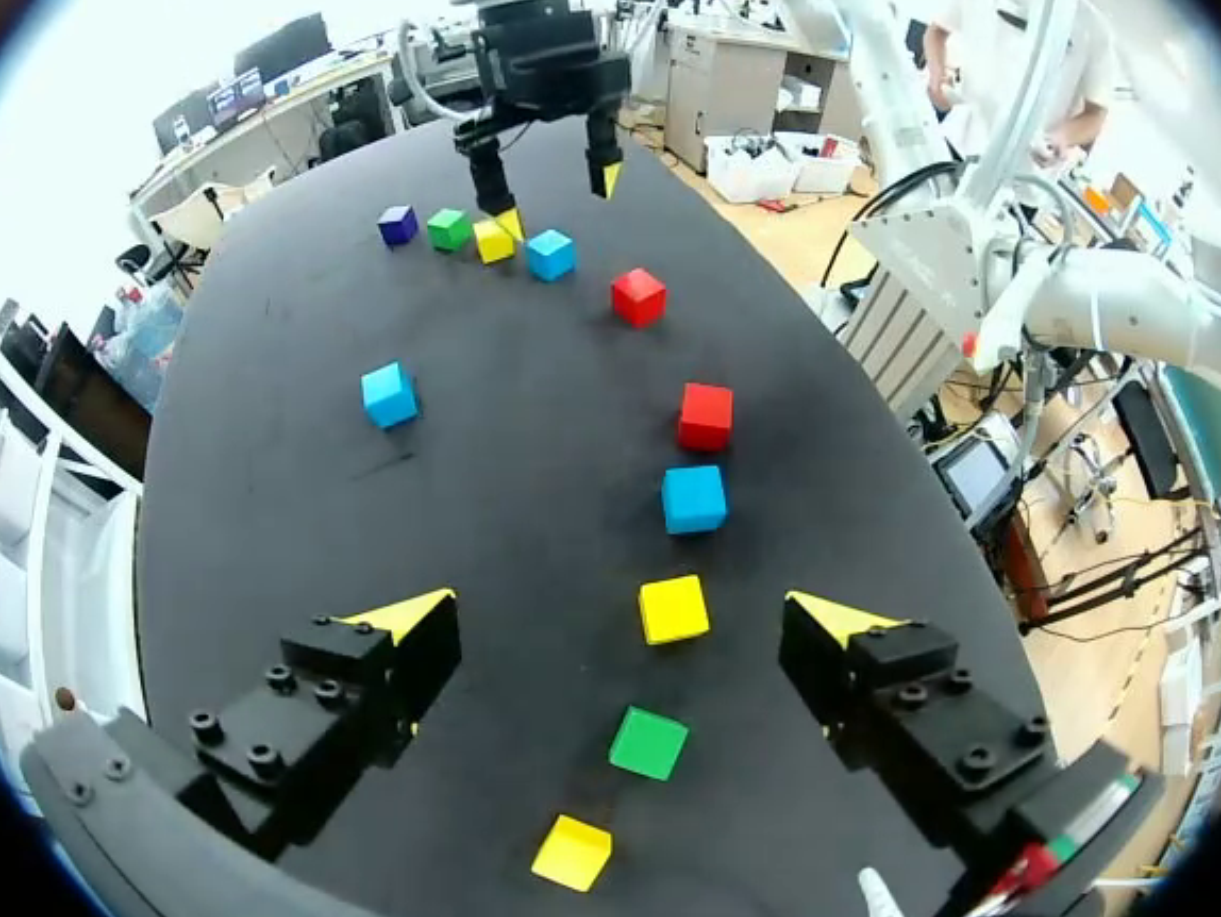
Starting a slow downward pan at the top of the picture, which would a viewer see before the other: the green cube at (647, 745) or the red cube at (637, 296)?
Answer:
The red cube.
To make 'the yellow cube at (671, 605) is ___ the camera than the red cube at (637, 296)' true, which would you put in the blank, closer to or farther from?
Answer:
Closer to.
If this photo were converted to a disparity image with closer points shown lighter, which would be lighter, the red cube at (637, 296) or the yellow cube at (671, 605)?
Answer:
The yellow cube.
